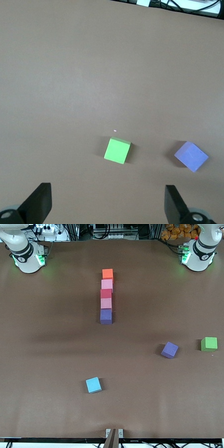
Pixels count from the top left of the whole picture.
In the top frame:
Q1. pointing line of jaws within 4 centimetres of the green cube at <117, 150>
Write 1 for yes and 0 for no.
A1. 0

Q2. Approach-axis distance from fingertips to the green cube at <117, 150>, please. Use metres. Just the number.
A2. 0.384

